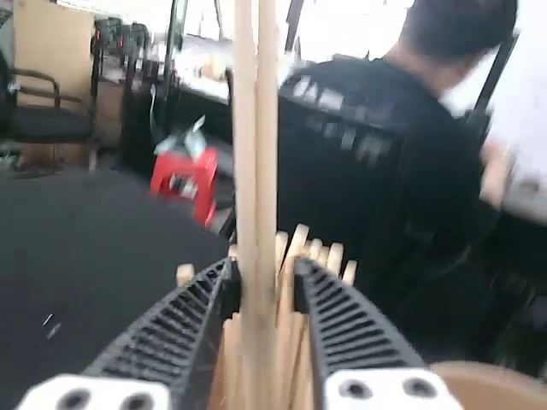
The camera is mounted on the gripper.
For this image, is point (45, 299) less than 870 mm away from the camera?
yep
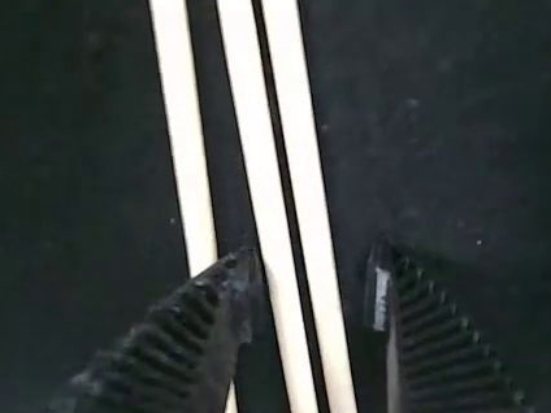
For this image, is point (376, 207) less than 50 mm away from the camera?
nope
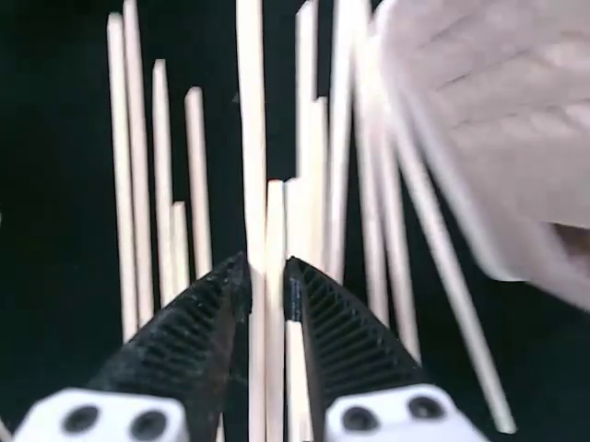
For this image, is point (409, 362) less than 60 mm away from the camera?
nope
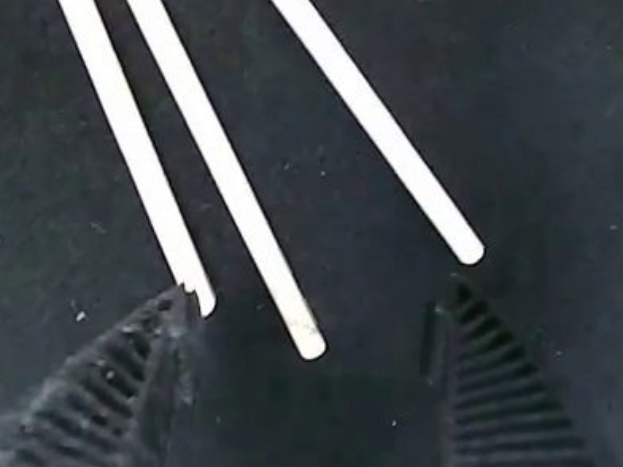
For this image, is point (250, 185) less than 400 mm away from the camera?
yep
